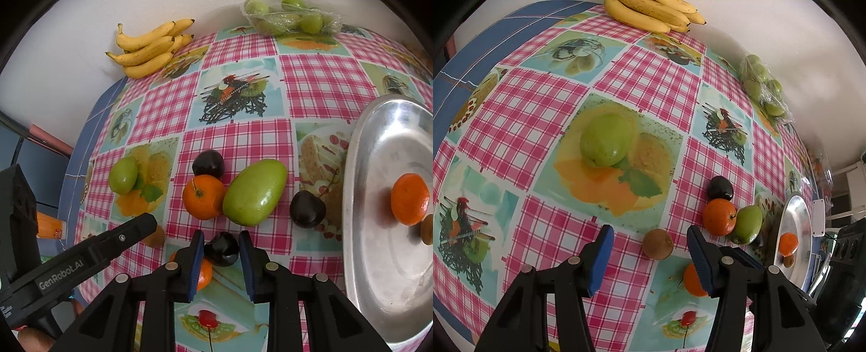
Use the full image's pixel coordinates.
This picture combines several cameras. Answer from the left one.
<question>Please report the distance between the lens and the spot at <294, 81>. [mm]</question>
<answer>It's about 146 mm away.</answer>
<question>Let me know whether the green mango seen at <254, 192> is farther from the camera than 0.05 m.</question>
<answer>Yes.</answer>
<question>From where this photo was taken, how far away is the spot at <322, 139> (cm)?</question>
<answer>Estimated at 12.3 cm.</answer>
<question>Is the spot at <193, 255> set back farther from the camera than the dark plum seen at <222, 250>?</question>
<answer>No.</answer>
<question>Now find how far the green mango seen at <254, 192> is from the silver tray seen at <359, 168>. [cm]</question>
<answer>That's roughly 8.3 cm.</answer>
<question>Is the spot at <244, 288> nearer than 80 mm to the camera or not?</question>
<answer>No.</answer>
